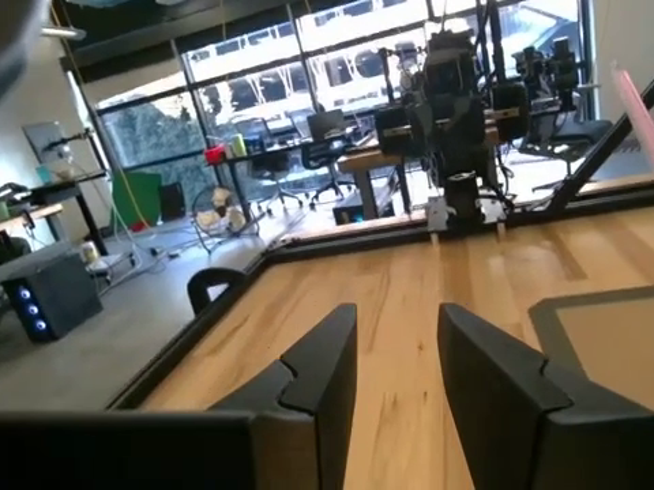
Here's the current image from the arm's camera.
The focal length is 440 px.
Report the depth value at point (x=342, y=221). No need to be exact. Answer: 109 in.
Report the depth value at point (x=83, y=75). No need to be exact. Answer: 192 in.
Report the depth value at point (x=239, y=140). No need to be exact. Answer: 177 in.
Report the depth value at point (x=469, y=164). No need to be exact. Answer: 27 in.
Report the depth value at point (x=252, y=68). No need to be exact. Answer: 179 in.
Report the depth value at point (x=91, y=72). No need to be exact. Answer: 191 in.
